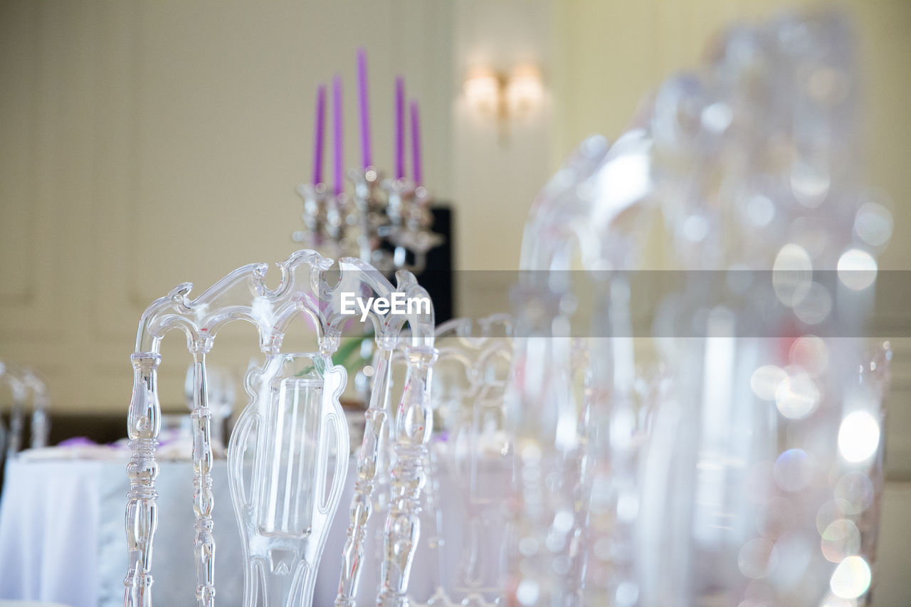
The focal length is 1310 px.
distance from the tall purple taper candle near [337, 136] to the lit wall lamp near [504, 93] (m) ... 2.09
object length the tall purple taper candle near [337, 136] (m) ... 0.24
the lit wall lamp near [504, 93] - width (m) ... 0.27
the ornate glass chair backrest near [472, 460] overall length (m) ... 0.48
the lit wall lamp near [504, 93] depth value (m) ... 4.55
